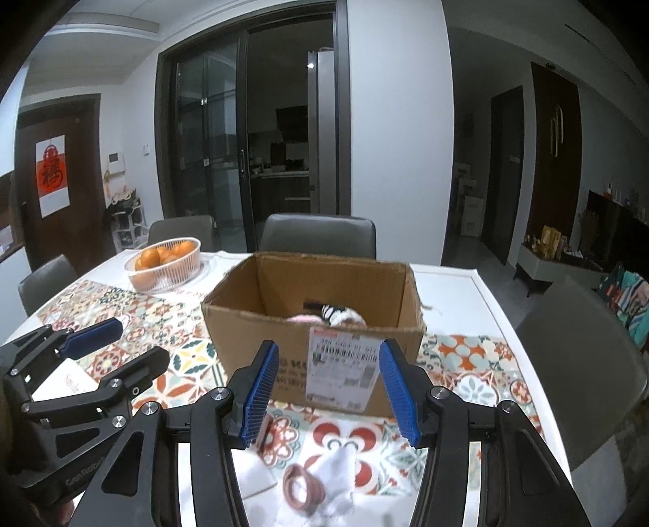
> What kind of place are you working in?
I'm at a table with chairs around it inside a home.
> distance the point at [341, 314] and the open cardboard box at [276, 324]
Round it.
0.09 m
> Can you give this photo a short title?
Grippers at a patterned table
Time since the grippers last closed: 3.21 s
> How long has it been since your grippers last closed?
It has been 3.21 s since my grippers last closed.
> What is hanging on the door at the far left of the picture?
It's a red and white paper decoration with a Chinese character on it.
